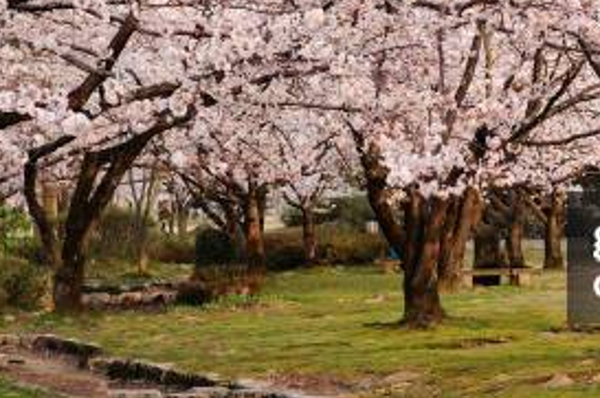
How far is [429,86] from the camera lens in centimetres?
2928

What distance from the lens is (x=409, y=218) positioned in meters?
32.0

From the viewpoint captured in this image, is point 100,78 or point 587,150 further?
point 587,150

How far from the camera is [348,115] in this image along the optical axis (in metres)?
29.4

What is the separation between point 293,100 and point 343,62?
27.7 feet

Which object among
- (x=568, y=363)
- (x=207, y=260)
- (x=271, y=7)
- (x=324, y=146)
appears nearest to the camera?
(x=271, y=7)

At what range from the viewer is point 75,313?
3700 centimetres

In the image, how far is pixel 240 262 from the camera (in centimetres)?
5257

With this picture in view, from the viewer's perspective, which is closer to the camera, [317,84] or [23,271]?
[317,84]

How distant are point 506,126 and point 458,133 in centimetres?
211

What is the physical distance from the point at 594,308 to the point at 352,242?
21489mm

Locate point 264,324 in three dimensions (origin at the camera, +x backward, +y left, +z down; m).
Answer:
(-34.43, 0.72, 2.61)

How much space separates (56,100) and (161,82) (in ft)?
11.7

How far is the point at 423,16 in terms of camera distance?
1523cm

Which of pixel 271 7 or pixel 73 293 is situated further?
pixel 73 293

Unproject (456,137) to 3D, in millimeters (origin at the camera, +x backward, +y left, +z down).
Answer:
(-28355, -2718, -1069)

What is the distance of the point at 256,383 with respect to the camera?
82.4 ft

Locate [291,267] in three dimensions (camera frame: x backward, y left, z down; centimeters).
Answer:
(-5454, 28, 225)

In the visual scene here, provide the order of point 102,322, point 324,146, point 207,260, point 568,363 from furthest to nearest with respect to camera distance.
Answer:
point 207,260, point 324,146, point 102,322, point 568,363

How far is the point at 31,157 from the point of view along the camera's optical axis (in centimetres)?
2238

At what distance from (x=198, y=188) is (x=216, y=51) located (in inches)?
1447

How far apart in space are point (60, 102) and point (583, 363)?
12.6 metres

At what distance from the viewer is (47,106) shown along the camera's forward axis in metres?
15.0
